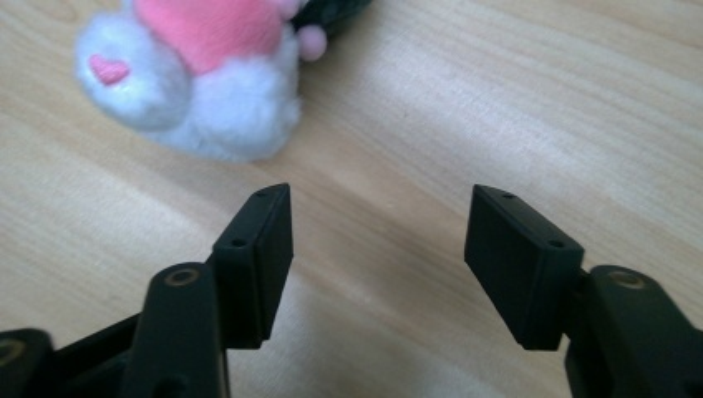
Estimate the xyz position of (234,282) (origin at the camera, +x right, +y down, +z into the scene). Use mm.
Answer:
(-23, 16, 71)

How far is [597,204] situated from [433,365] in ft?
0.263

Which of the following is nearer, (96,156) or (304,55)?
(304,55)

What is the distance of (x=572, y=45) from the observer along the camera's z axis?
12.8 cm

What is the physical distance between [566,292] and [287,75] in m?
0.081

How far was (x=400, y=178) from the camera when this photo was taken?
0.417 ft

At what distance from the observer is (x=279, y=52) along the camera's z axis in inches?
3.55

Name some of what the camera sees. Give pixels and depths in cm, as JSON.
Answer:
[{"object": "plush toy", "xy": [199, 75], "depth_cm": 8.1}]

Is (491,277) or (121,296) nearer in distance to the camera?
(491,277)

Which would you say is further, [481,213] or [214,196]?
[214,196]

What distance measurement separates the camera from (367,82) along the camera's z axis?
0.129m

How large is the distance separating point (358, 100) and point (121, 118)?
0.074 m

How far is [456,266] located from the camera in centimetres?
12.5

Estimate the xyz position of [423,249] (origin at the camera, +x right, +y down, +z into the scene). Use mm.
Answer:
(25, 18, 125)

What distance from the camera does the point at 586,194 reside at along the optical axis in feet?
0.412

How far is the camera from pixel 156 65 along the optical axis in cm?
7.7

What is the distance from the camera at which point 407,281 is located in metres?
0.125

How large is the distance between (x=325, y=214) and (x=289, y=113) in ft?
0.163
